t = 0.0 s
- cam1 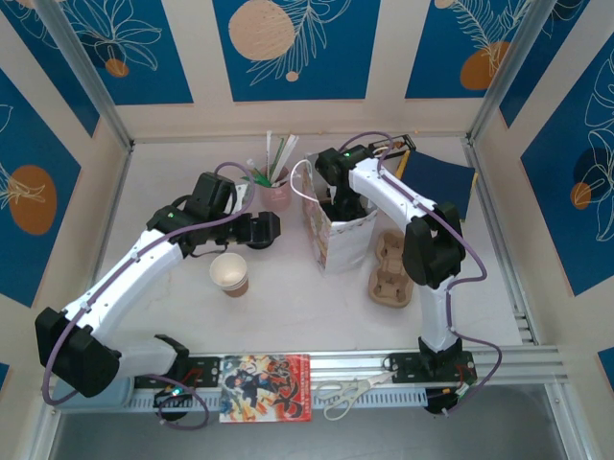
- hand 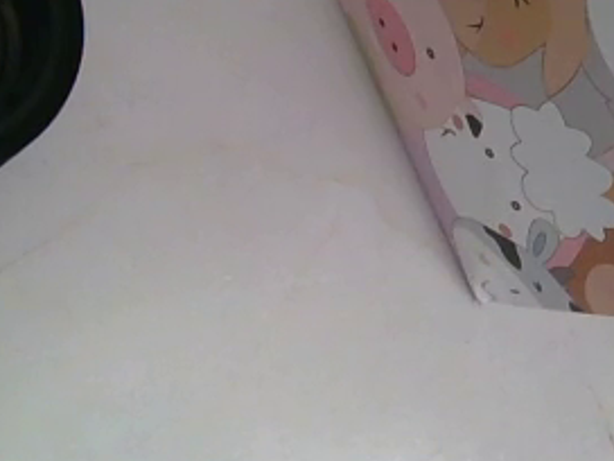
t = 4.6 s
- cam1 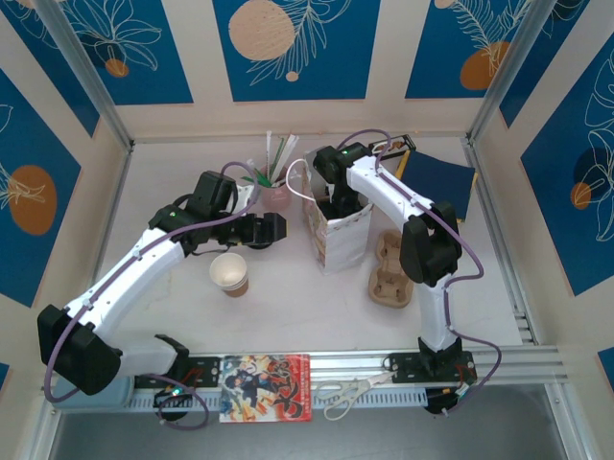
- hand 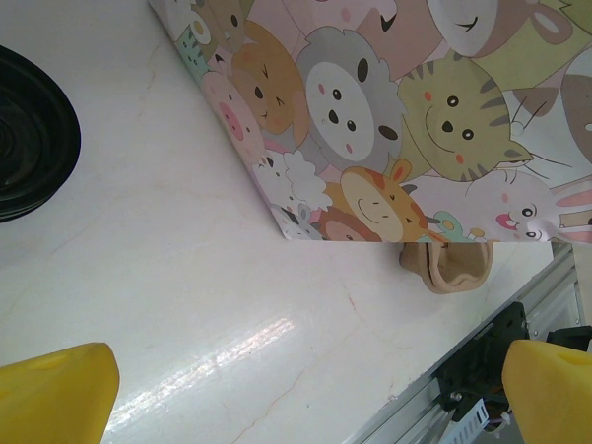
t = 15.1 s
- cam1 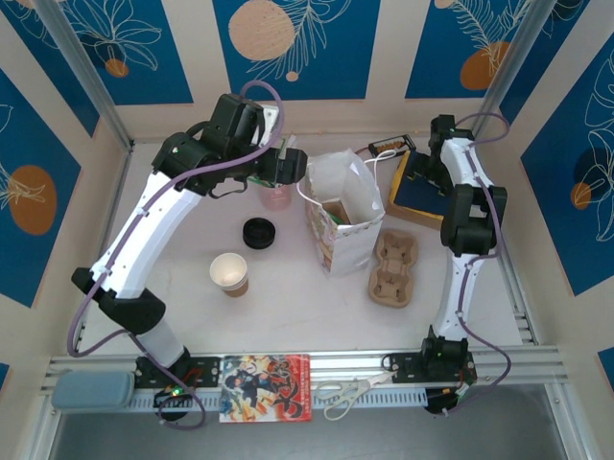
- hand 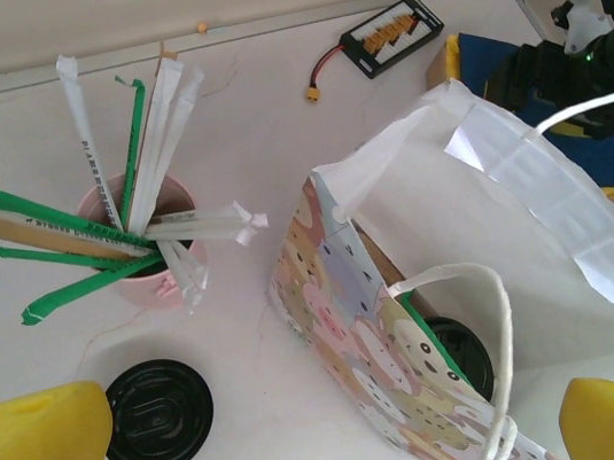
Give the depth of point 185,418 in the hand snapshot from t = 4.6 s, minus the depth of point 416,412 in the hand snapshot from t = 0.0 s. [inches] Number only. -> -1.8
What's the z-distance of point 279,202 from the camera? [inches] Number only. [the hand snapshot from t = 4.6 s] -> 11.7
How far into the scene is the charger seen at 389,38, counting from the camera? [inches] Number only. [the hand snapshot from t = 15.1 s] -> 23.2
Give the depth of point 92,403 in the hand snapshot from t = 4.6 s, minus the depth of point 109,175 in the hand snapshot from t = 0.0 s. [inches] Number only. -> -7.6
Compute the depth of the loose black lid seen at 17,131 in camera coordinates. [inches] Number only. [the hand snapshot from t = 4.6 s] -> 8.2
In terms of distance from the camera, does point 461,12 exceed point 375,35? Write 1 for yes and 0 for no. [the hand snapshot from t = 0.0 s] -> 0
